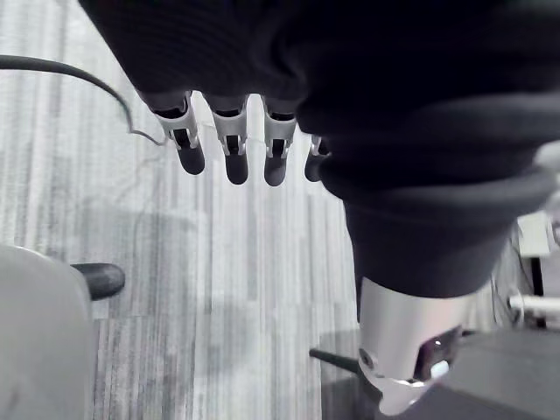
depth order the spot at pixel (273, 399) vs the spot at pixel (338, 206) - farther: the spot at pixel (338, 206)
sensor-to-spot at pixel (62, 43) distance: 527 mm
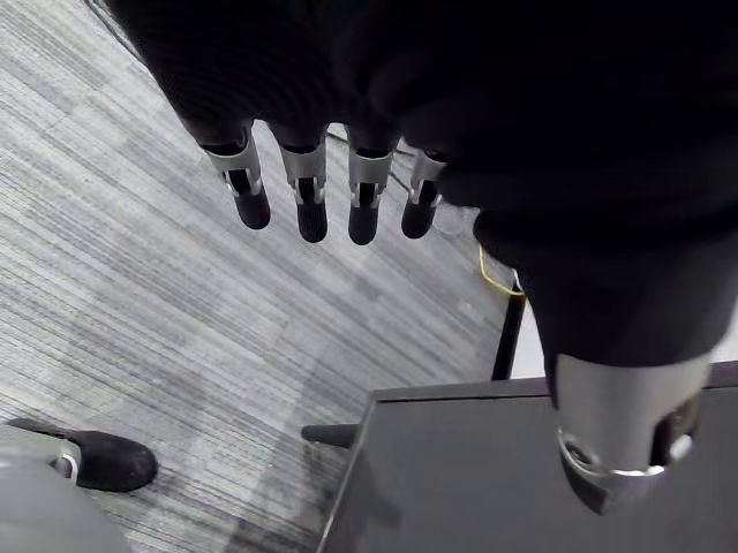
depth order the spot at pixel (28, 334) vs the spot at pixel (479, 272) - farther: the spot at pixel (479, 272)
sensor-to-spot at pixel (30, 122) distance: 542 mm
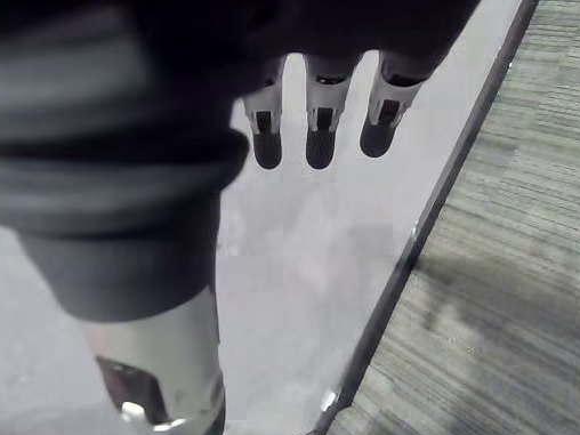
depth order the spot at pixel (212, 321) vs the spot at pixel (412, 335) - farther: the spot at pixel (412, 335)
sensor-to-spot at pixel (82, 69) distance: 38 mm
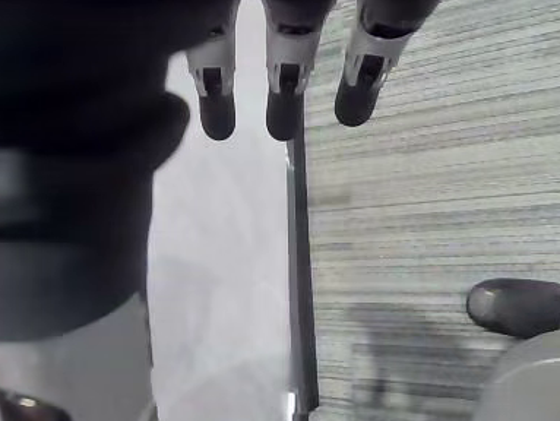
depth order the spot at pixel (146, 143) vs the spot at pixel (389, 161) - farther: the spot at pixel (389, 161)
sensor-to-spot at pixel (512, 3) distance: 642 mm
